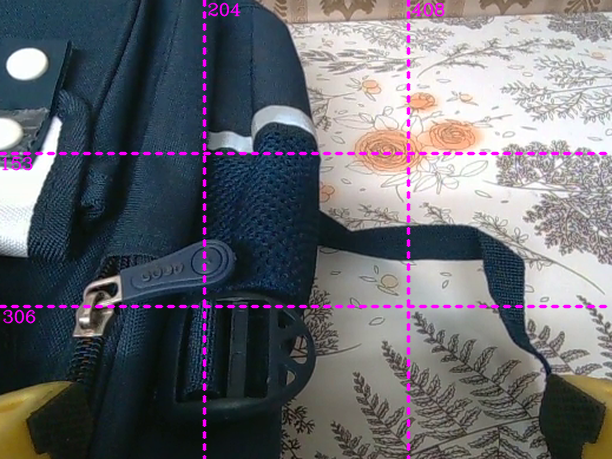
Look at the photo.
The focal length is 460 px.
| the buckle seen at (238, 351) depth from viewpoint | 12.1 cm |
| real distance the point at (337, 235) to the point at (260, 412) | 11.7 cm |
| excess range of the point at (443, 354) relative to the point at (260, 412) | 7.0 cm |
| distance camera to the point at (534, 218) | 22.8 cm |
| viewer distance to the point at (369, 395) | 17.3 cm |
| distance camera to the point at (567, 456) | 8.4 cm |
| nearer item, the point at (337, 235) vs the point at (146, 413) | the point at (146, 413) |
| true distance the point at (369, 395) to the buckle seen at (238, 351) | 7.3 cm |
